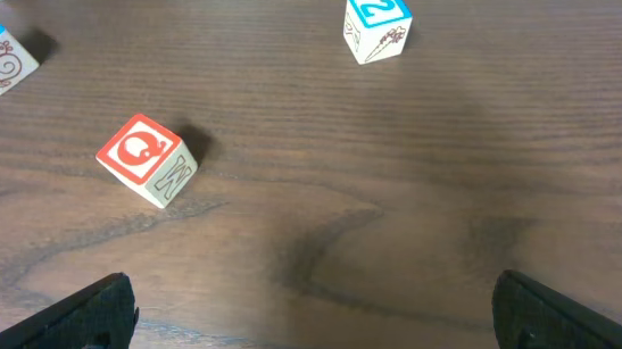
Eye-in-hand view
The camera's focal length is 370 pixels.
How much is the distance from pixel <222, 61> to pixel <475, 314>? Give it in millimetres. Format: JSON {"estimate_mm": 199}
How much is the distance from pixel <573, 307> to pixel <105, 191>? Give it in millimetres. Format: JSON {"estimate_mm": 203}
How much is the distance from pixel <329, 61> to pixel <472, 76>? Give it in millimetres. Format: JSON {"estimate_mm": 89}
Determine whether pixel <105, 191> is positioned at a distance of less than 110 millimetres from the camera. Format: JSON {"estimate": false}
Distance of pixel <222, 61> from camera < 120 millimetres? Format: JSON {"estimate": false}
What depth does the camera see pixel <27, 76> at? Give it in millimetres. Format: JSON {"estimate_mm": 226}
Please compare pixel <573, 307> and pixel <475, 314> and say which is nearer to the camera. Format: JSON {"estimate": "pixel <573, 307>"}
